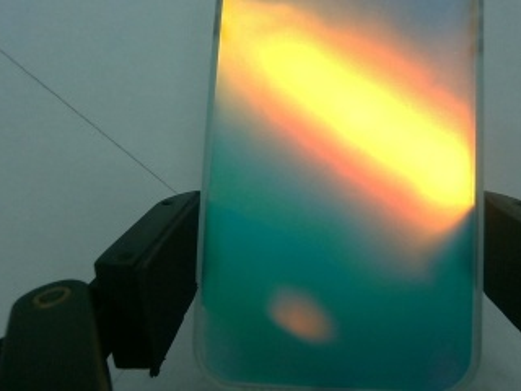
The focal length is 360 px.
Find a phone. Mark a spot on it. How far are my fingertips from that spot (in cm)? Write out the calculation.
Where the fingertips would meet: at (331, 215), depth ≈ 11.2 cm
Phone: at (341, 243), depth ≈ 8.0 cm
Ahead = object depth − fingertip depth = 8.0 − 11.2 = -3.2 cm
Right of the fingertips ≈ 0.0 cm
Down from the fingertips ≈ 0.4 cm
Total distance = √(ahead² + right² + down²) = √((-3.2)² + 0.0² + 0.4²) = 3.2 cm
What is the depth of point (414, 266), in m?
0.080
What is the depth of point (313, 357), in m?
0.078
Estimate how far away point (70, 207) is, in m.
0.141
